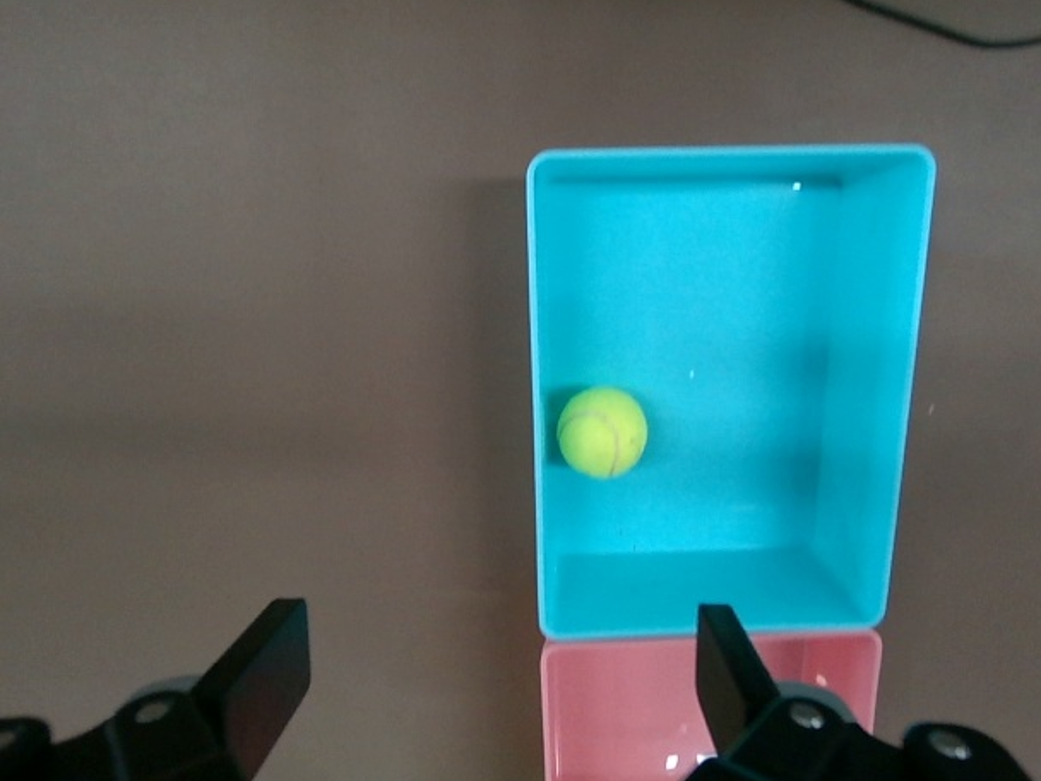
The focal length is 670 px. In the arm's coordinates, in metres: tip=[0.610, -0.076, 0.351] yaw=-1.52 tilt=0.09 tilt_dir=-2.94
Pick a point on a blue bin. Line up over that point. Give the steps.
Blue bin: at (731, 285)
Spot straight below the gripper: (526, 363)
Error right in the image ≈ 0.153 m
Error up in the image ≈ 0.056 m
Image right, in the arm's axes = (cos(yaw), sin(yaw)) = (cos(-1.52), sin(-1.52)) = (0.051, -0.999)
Image up, in the arm's axes = (-sin(yaw), cos(yaw)) = (0.999, 0.051)
Move = error right × image right + error up × image up = 0.153 × (0.051, -0.999) + 0.056 × (0.999, 0.051) = (0.064, -0.150) m
New position = tip + move = (0.610, -0.076) + (0.064, -0.150) = (0.674, -0.226) m
Distance to move = √(0.064² + (-0.150)²) = 0.163 m
Already lined up (within 0.02 m)? 0.163 ≥ 0.02, so no
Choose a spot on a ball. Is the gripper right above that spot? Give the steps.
Ball: at (603, 425)
Spot straight below the gripper: (526, 363)
Error right in the image ≈ 0.052 m
Error up in the image ≈ -0.034 m
Image right, in the arm's axes = (cos(yaw), sin(yaw)) = (cos(-1.52), sin(-1.52)) = (0.051, -0.999)
Image up, in the arm's axes = (-sin(yaw), cos(yaw)) = (0.999, 0.051)
Move = error right × image right + error up × image up = 0.052 × (0.051, -0.999) + (-0.034) × (0.999, 0.051) = (-0.031, -0.054) m
New position = tip + move = (0.610, -0.076) + (-0.031, -0.054) = (0.579, -0.130) m
Distance to move = √((-0.031)² + (-0.054)²) = 0.062 m
Lined up (within 0.02 m)? 0.062 ≥ 0.02, so no
